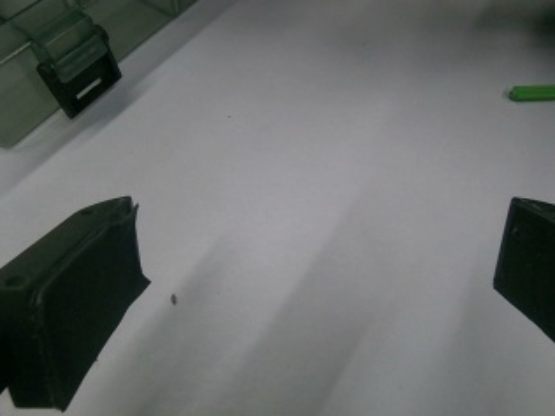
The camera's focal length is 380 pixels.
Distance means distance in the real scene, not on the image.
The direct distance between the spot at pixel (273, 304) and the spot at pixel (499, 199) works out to 4.0 in.
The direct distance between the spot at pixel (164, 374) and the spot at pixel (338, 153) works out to 4.0 in.
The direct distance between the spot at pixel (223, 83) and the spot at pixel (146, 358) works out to 4.5 in.
